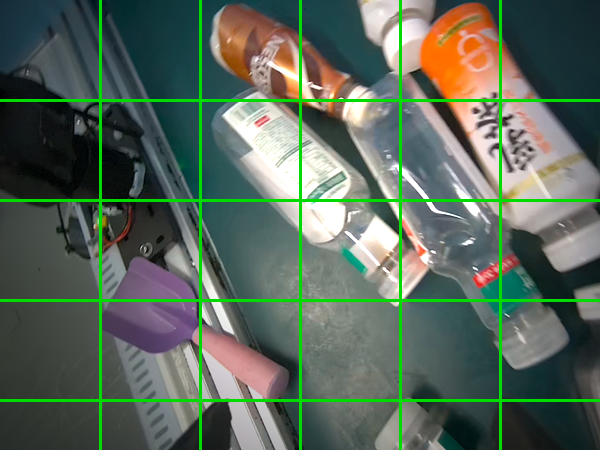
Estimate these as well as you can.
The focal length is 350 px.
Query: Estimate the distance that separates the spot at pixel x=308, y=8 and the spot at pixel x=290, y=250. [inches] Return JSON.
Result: {"estimate_in": 9.5}
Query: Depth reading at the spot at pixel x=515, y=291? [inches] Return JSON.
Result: {"estimate_in": 7.6}
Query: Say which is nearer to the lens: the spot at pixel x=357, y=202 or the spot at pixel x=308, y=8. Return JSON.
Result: {"estimate": "spot at pixel x=357, y=202"}
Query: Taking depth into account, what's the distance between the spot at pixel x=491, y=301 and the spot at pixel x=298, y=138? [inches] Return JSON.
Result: {"estimate_in": 7.0}
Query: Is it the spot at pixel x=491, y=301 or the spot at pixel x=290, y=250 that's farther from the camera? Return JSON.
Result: {"estimate": "spot at pixel x=290, y=250"}
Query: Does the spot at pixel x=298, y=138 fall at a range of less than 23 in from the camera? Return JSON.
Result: {"estimate": true}
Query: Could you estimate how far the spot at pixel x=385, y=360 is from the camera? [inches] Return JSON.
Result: {"estimate_in": 10.7}
